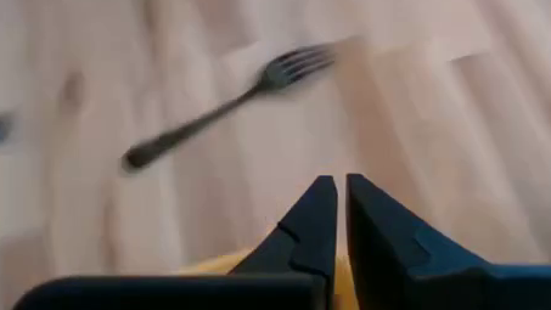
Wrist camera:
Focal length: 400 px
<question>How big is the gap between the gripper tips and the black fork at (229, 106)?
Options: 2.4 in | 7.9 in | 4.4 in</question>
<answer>7.9 in</answer>
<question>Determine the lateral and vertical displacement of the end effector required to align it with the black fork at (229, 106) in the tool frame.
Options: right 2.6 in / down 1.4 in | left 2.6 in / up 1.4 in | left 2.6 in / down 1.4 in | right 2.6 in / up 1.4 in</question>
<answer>left 2.6 in / down 1.4 in</answer>
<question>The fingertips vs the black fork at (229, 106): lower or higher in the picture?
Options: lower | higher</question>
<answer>lower</answer>
